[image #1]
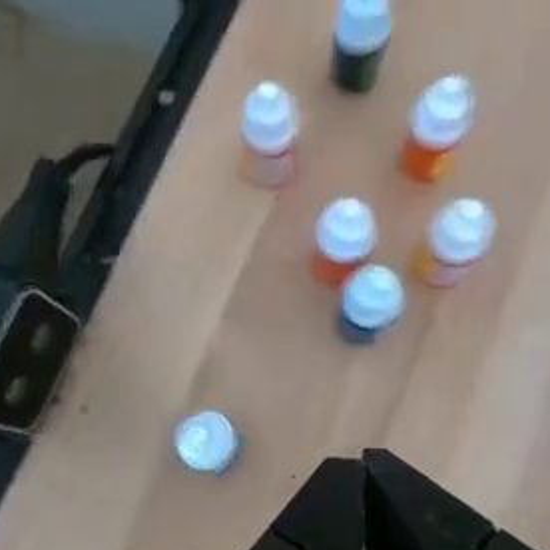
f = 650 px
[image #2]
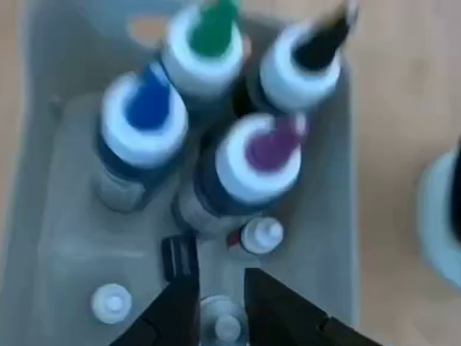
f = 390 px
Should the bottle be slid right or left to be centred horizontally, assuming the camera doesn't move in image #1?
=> left
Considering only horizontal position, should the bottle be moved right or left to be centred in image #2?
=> right
